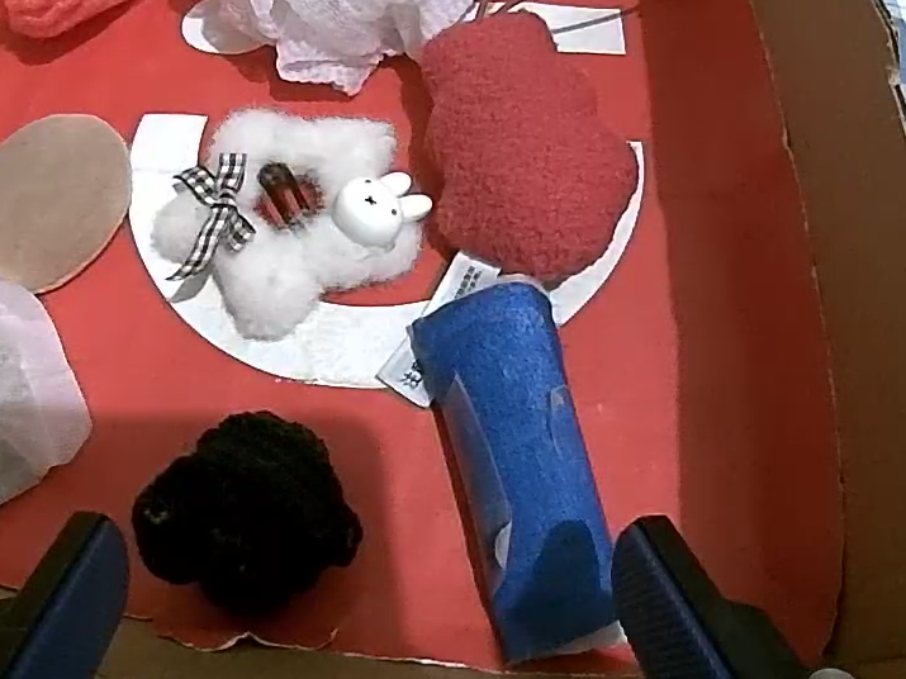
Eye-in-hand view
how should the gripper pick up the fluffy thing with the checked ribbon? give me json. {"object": "fluffy white piece with checked ribbon", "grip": "gentle pinch on the fluffy body", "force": "low", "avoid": "pulling on the ribbon or the little bunny head"}
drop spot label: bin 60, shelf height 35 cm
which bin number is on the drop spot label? bin 60
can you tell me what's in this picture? a robot gripper is over a red-lined cardboard box holding a mix of soft things, including a fluffy white piece with a bunny head, a red fuzzy item, a blue roll and a dark fuzzy bundle.
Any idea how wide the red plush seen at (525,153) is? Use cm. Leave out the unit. 4.5
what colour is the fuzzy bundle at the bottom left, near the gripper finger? it's black.
